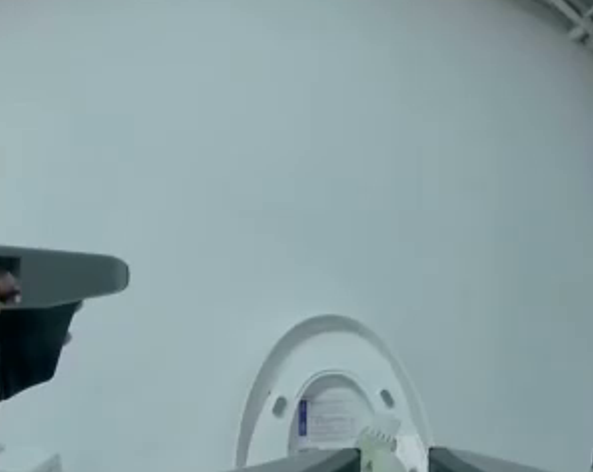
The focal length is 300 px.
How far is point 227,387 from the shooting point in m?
0.662

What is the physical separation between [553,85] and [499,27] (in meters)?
0.356

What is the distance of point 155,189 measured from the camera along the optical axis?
30.23 inches

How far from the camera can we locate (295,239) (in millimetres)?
759

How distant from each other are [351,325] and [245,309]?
25.0 cm

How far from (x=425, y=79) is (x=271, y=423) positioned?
3.540 ft

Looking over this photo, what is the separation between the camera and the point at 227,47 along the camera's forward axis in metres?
0.884

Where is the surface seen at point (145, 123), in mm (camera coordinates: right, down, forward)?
(-403, -300, 809)

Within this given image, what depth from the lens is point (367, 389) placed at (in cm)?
56.6

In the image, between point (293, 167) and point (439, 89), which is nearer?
point (293, 167)

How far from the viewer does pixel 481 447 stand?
631mm

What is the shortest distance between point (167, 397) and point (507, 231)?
1.066m

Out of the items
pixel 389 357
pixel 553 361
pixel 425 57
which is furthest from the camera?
pixel 425 57

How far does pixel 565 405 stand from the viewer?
66.3 centimetres

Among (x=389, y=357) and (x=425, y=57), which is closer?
(x=389, y=357)

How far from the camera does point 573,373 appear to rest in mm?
695

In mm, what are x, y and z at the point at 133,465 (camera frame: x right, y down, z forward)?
(-438, 515, 606)

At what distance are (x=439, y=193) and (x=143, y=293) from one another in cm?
81.8

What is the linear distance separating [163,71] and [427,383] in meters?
1.135

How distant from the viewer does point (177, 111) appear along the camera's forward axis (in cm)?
82.3

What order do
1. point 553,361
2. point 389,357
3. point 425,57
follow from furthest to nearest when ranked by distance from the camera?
point 425,57 → point 553,361 → point 389,357

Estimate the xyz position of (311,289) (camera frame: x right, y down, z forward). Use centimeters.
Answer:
(3.3, 12.7, 72.9)
